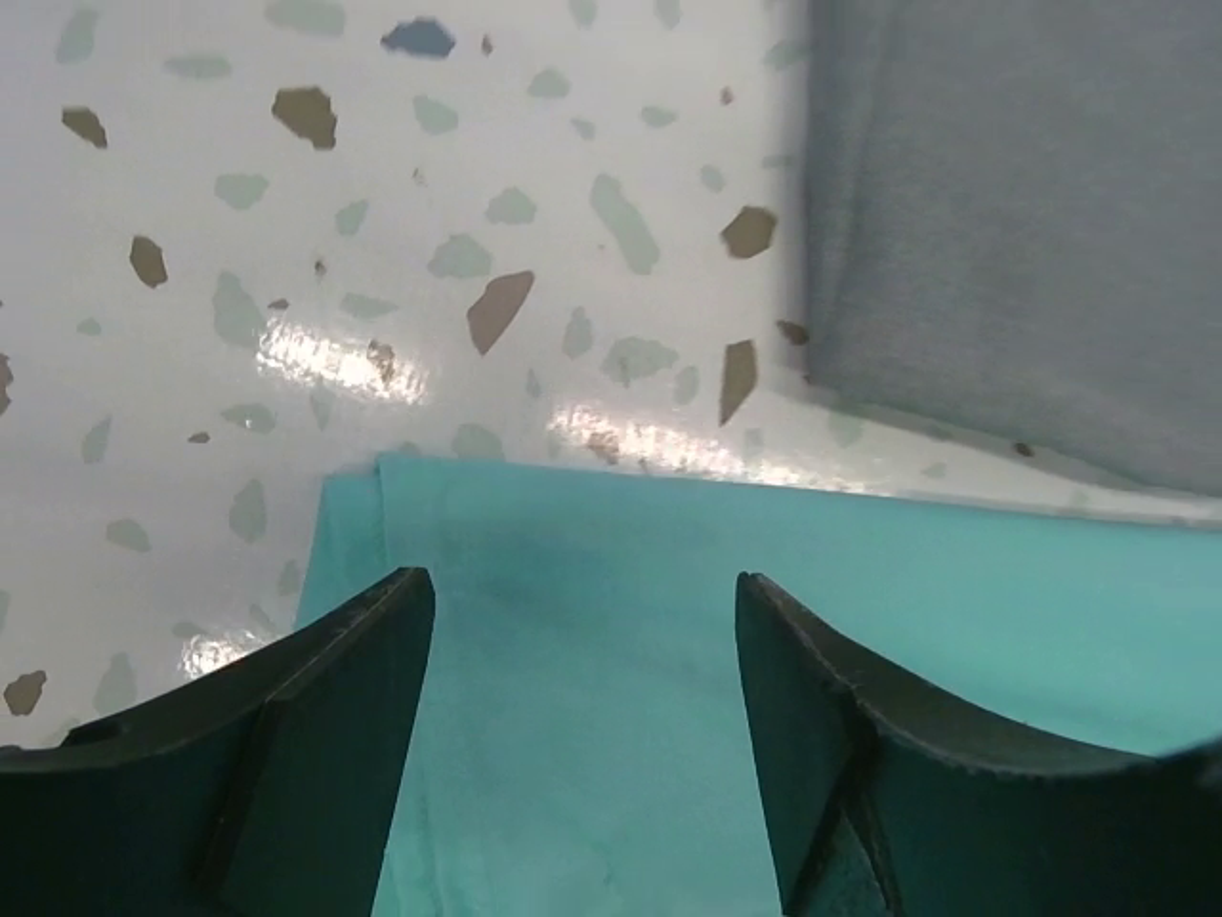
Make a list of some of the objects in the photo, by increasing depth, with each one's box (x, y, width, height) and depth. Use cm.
gray cloth: [810, 0, 412, 495], 21.3 cm
turquoise cloth: [300, 455, 922, 462], 21.6 cm

